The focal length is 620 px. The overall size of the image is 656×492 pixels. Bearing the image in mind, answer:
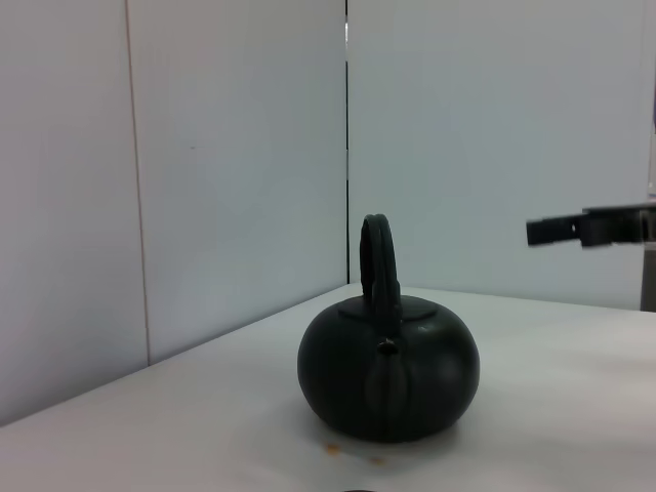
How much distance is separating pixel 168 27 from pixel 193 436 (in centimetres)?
38.6

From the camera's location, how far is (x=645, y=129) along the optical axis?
0.740 m

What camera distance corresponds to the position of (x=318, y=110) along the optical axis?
0.846 m

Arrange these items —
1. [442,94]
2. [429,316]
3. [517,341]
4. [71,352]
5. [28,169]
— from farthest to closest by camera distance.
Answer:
[442,94], [517,341], [71,352], [28,169], [429,316]

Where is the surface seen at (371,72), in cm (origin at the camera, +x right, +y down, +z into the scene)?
(7.2, -25.0, 88.9)

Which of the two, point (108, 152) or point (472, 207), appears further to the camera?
point (472, 207)

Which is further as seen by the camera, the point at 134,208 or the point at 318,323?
the point at 134,208

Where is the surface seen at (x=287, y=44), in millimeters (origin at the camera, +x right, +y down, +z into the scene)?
(-41, -252, 774)

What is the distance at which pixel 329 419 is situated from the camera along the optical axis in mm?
426

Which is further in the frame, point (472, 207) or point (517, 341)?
point (472, 207)

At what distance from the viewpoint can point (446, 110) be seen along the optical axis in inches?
33.31

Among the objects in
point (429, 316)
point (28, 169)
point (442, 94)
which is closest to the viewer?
point (429, 316)

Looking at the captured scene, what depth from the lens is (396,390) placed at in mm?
396

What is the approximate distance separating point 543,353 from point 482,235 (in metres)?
0.267

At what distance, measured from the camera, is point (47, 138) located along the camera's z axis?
0.511 m

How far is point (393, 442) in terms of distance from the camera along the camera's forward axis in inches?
16.33

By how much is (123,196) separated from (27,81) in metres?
0.129

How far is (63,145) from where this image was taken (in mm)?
523

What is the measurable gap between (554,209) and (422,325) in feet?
1.510

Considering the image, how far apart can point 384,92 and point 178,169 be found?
36.9 centimetres

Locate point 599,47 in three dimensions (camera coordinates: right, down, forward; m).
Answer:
(0.329, -0.238, 0.746)

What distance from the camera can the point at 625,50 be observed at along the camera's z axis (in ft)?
2.408

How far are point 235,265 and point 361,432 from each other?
35.1 centimetres
